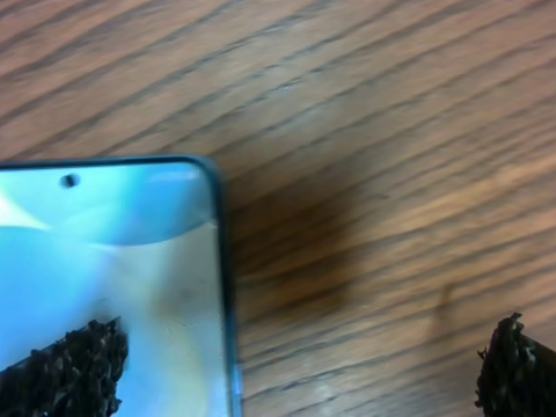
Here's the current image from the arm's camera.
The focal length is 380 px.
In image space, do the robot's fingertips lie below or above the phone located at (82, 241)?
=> below
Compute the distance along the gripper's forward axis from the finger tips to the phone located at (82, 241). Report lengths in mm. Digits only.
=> 20
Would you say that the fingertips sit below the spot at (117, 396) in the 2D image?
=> no
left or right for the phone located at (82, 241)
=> left
